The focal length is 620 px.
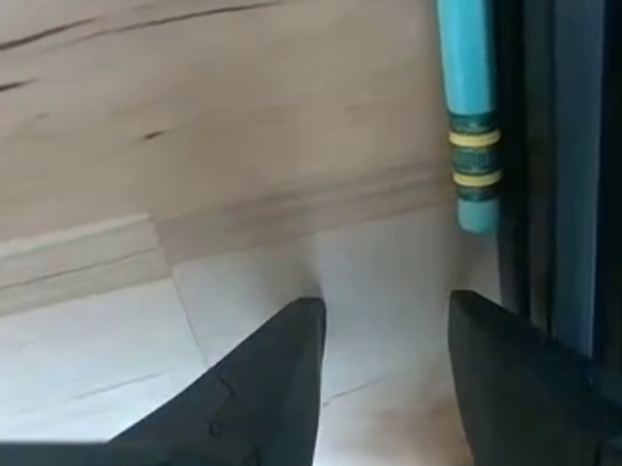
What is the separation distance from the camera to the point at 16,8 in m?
0.08

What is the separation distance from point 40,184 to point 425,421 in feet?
0.28

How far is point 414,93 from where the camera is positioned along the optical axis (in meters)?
0.09

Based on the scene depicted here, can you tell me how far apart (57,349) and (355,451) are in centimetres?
6.3

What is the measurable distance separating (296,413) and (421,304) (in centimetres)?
4.0

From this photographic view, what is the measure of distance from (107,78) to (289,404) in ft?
0.16

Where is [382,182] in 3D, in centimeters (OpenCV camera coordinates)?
(1.2, -0.8, 9.9)

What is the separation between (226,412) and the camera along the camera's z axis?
6.5 cm

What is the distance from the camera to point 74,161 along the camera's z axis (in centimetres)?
9.0

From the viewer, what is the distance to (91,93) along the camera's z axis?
0.280 feet

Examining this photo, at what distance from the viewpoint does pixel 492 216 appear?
0.10m

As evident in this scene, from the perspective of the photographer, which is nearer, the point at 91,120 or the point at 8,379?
the point at 91,120

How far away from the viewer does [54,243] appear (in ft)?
0.32

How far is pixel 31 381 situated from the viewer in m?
0.11

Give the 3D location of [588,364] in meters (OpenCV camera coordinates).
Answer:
(0.034, 0.016, 0.074)

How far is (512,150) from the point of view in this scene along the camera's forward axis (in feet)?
0.31

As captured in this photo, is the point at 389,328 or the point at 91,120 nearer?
the point at 91,120

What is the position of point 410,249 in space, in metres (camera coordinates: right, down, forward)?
(0.017, 0.003, 0.107)

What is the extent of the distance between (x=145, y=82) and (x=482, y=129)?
0.05 m

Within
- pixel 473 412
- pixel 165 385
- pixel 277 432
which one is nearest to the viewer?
pixel 277 432

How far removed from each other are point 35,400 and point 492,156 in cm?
8.9

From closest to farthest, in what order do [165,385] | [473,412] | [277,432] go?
[277,432] < [473,412] < [165,385]
